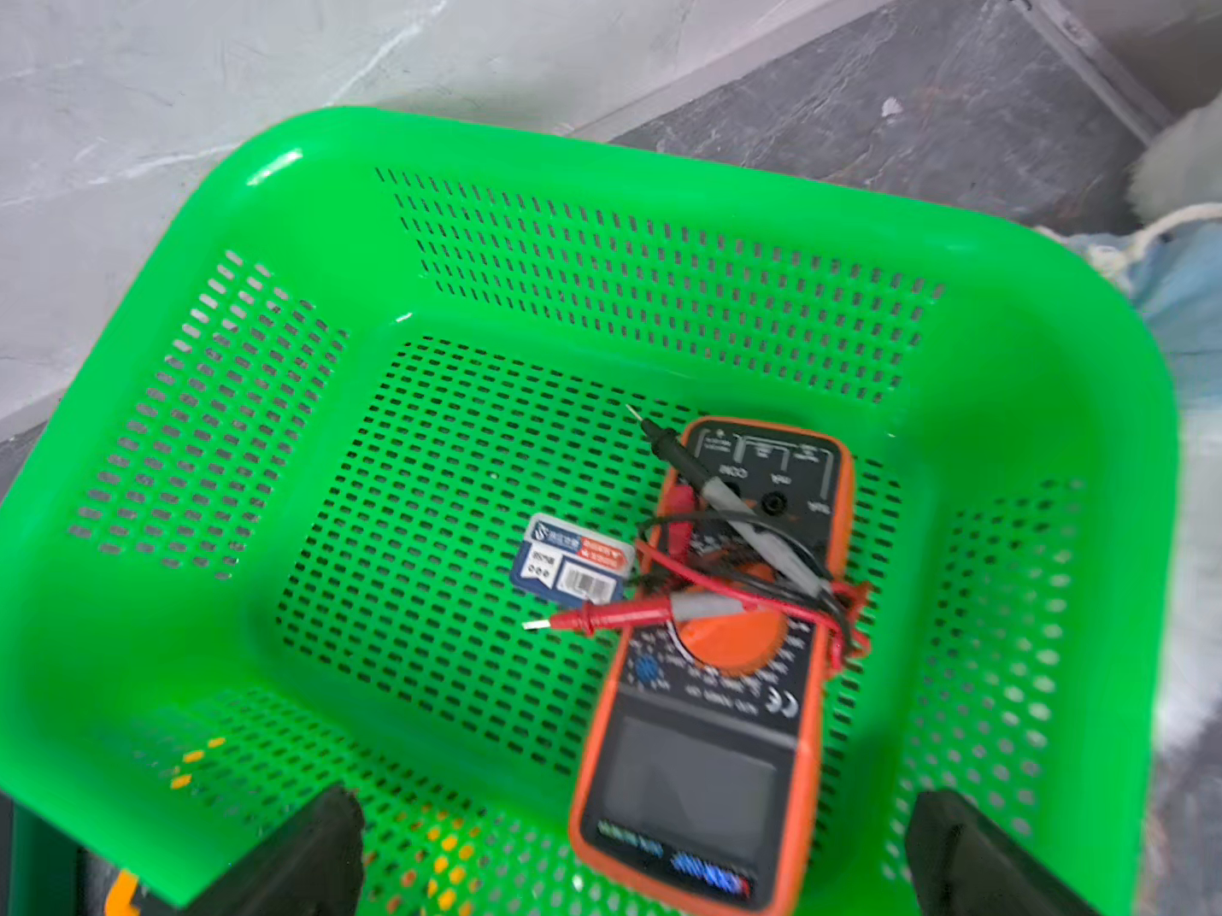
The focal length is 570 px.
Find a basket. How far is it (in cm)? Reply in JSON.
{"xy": [657, 183], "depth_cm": 21.4}
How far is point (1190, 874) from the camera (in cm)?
21.1
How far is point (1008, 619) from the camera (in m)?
0.19
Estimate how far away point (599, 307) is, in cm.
27.5
